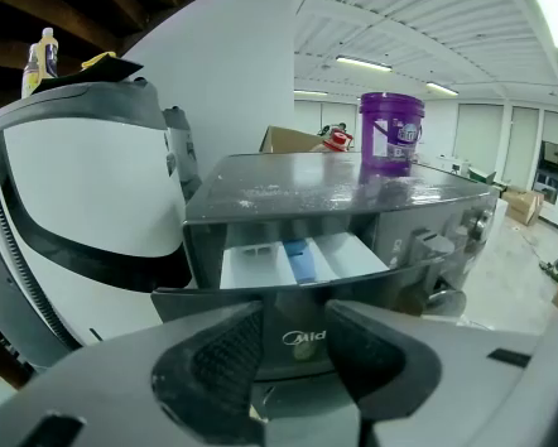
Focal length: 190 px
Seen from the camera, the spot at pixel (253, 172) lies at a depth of 0.4 m.
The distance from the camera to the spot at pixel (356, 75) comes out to 3.7 m.
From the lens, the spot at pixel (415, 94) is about 3.8 m away.
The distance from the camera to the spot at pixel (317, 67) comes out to 3.6 m.
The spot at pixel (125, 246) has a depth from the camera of 0.3 m.
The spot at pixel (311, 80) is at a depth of 4.2 m.
